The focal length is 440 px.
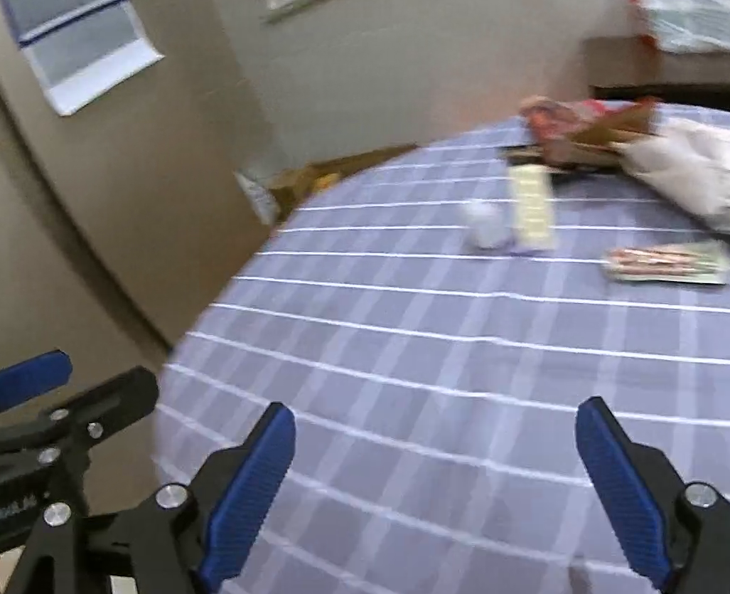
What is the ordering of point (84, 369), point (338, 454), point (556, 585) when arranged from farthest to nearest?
point (84, 369) > point (338, 454) > point (556, 585)

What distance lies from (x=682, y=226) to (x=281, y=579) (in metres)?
0.29

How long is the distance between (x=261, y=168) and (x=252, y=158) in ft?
0.17

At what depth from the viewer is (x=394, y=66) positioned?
109.3 centimetres

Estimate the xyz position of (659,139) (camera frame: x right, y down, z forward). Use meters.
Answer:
(0.166, -0.092, 0.197)

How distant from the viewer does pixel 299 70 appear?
1.21 meters

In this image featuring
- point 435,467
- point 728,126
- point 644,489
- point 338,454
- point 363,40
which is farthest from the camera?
point 363,40

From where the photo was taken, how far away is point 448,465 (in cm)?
17.7

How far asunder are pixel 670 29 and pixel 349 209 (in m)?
0.76

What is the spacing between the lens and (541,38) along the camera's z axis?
879mm

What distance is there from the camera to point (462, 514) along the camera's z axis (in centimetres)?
15.7

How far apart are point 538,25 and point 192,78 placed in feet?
3.82

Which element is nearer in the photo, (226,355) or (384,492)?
(384,492)

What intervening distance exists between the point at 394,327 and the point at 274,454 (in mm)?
162

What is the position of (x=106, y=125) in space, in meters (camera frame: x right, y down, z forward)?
(-0.534, -0.333, 0.719)

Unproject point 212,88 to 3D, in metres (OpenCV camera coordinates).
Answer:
(-0.563, -0.721, 1.354)

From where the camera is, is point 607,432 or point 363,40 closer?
point 607,432

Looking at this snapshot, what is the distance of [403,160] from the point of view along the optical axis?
17.00 inches

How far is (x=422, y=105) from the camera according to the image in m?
1.15

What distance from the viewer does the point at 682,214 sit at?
22.1cm

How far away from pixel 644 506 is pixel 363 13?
4.076 ft

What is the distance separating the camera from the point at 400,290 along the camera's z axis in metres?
0.28
